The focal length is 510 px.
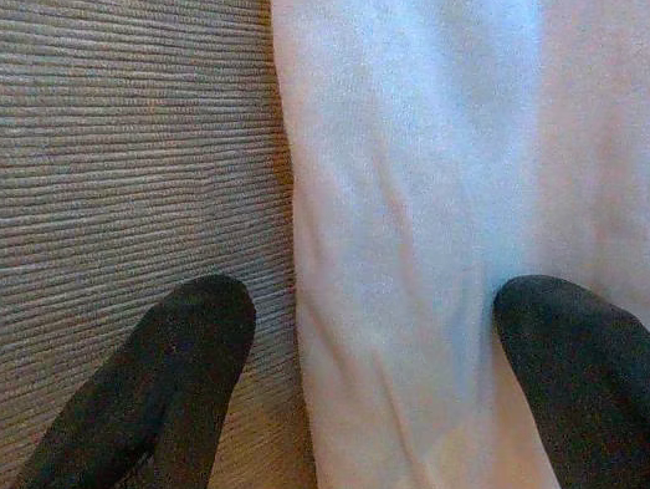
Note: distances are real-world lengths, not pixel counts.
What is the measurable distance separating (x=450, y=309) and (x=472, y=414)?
2.5 centimetres

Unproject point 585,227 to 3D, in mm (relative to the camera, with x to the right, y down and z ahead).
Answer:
(51, -3, 97)

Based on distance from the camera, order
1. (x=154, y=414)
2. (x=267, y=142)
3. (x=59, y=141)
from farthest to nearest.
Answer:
(x=267, y=142)
(x=59, y=141)
(x=154, y=414)

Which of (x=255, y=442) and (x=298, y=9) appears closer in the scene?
(x=298, y=9)

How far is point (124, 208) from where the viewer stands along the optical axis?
0.299 ft

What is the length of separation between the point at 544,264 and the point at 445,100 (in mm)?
38

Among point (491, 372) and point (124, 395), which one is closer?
point (124, 395)

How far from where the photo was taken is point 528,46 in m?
0.093

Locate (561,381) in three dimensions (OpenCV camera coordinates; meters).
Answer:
(0.036, 0.021, 0.077)

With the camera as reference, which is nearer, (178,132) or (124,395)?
(124,395)

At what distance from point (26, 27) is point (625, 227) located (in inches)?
4.28

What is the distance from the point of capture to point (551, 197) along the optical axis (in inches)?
3.88

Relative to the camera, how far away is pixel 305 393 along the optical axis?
0.111 metres

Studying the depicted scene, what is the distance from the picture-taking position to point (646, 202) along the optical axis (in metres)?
0.091

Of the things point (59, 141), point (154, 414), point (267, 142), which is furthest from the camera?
point (267, 142)

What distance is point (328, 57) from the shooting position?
8.8 cm

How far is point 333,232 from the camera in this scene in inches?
3.71

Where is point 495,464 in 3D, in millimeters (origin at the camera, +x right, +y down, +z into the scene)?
(36, 47, 107)

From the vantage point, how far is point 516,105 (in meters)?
0.096

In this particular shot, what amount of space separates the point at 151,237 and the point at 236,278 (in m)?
0.020

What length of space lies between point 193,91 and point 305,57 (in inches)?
0.91

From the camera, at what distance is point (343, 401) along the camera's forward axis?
101 millimetres
